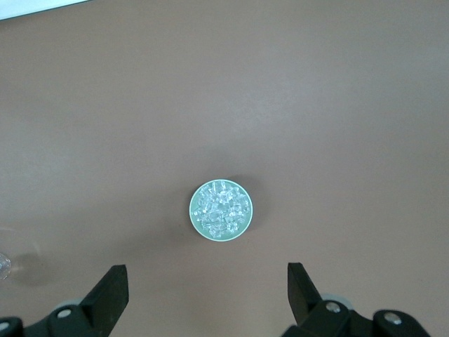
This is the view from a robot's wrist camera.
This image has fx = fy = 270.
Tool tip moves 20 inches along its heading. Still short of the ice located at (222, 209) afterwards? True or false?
false
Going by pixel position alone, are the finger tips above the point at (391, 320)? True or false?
true
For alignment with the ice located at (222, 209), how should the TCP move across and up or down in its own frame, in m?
right: 0.006 meters, down: 0.075 meters
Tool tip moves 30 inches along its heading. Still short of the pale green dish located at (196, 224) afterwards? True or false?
false
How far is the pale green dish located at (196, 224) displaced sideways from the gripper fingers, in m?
left: 0.050 meters
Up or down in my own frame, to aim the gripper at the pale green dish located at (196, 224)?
down
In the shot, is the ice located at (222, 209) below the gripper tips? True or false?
false
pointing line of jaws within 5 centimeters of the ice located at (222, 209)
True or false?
false
